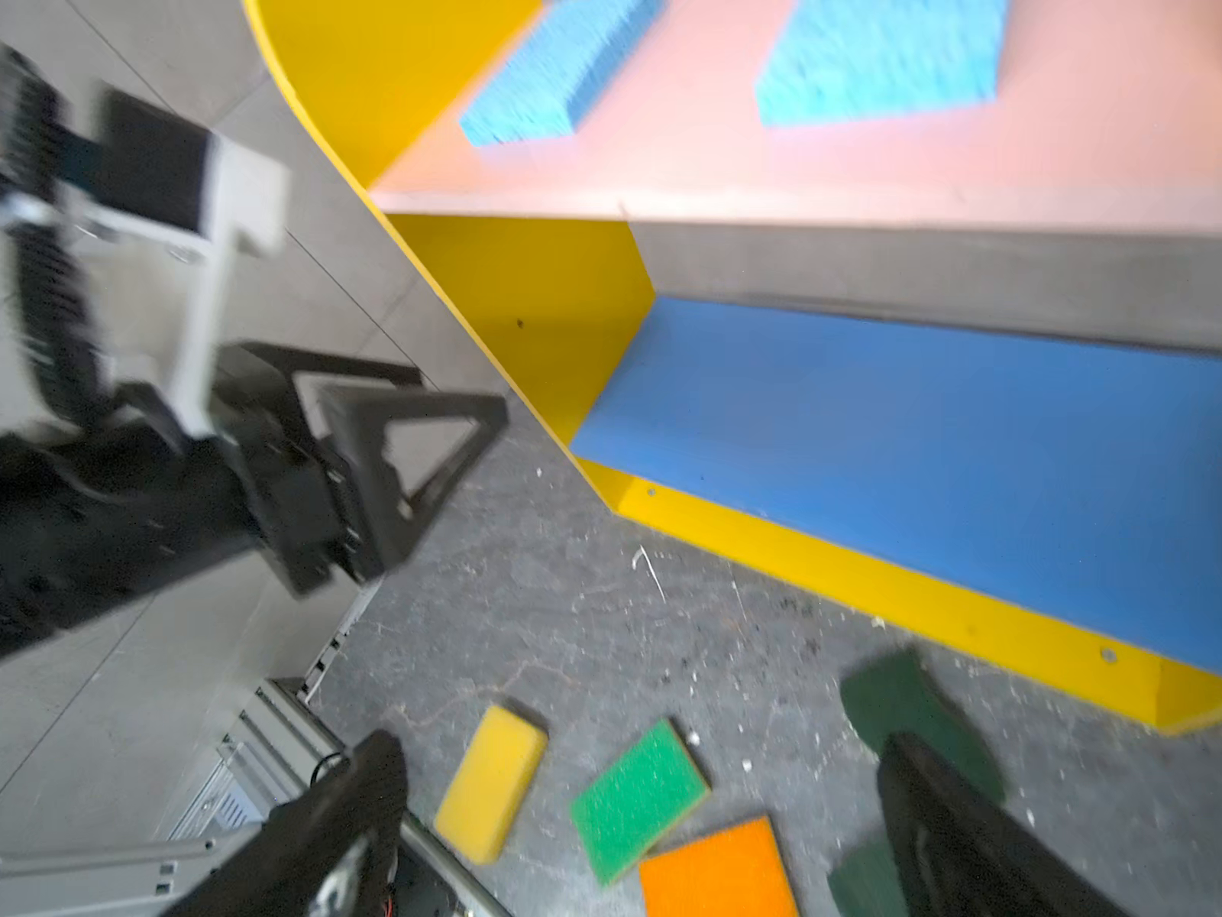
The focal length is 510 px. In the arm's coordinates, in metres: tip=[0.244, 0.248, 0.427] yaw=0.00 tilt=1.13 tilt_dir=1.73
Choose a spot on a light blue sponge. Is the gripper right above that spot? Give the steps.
Light blue sponge: pixel (867, 59)
Going straight down, the gripper lands at: (804, 838)
Error right in the image ≈ 0.086 m
Error up in the image ≈ 0.186 m
Image right, in the arm's axes = (cos(yaw), sin(yaw)) = (cos(0.00), sin(0.00)) = (1.000, 0.000)
Image up, in the arm's axes = (-sin(yaw), cos(yaw)) = (0.000, 1.000)
Move = error right · image right + error up · image up = 0.086 · (1.000, 0.000) + 0.186 · (0.000, 1.000) = (0.086, 0.186) m
Target = tip + move = (0.244, 0.248) + (0.086, 0.186) = (0.330, 0.434) m
Distance to move = √(0.086² + 0.186²) = 0.205 m
Lined up (within 0.02 m)? 0.205 ≥ 0.02, so no
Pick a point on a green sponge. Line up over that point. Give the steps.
Green sponge: pixel (653, 788)
Going straight down, the gripper lands at: (804, 838)
Error right in the image ≈ -0.121 m
Error up in the image ≈ 0.036 m
Image right, in the arm's axes = (cos(yaw), sin(yaw)) = (cos(0.00), sin(0.00)) = (1.000, 0.000)
Image up, in the arm's axes = (-sin(yaw), cos(yaw)) = (0.000, 1.000)
Move = error right · image right + error up · image up = -0.121 · (1.000, 0.000) + 0.036 · (0.000, 1.000) = (-0.121, 0.036) m
Target = tip + move = (0.244, 0.248) + (-0.121, 0.036) = (0.123, 0.284) m
Distance to move = √((-0.121)² + 0.036²) = 0.126 m
Lined up before the move (within 0.02 m)? 0.126 ≥ 0.02, so no
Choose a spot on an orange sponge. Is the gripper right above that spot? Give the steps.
Orange sponge: pixel (724, 873)
Going straight down, the gripper lands at: (804, 838)
Error right in the image ≈ -0.064 m
Error up in the image ≈ -0.021 m
Image right, in the arm's axes = (cos(yaw), sin(yaw)) = (cos(0.00), sin(0.00)) = (1.000, 0.000)
Image up, in the arm's axes = (-sin(yaw), cos(yaw)) = (0.000, 1.000)
Move = error right · image right + error up · image up = -0.064 · (1.000, 0.000) + (-0.021) · (0.000, 1.000) = (-0.064, -0.021) m
Target = tip + move = (0.244, 0.248) + (-0.064, -0.021) = (0.180, 0.227) m
Distance to move = √((-0.064)² + (-0.021)²) = 0.067 m
Lined up (within 0.02 m)? 0.067 ≥ 0.02, so no
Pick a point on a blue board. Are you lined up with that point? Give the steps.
Blue board: pixel (1065, 475)
Going straight down, the gripper lands at: (804, 838)
Error right in the image ≈ 0.215 m
Error up in the image ≈ 0.179 m
Image right, in the arm's axes = (cos(yaw), sin(yaw)) = (cos(0.00), sin(0.00)) = (1.000, 0.000)
Image up, in the arm's axes = (-sin(yaw), cos(yaw)) = (0.000, 1.000)
Move = error right · image right + error up · image up = 0.215 · (1.000, 0.000) + 0.179 · (0.000, 1.000) = (0.215, 0.179) m
Target = tip + move = (0.244, 0.248) + (0.215, 0.179) = (0.459, 0.427) m
Distance to move = √(0.215² + 0.179²) = 0.280 m
Lined up (within 0.02 m)? 0.280 ≥ 0.02, so no
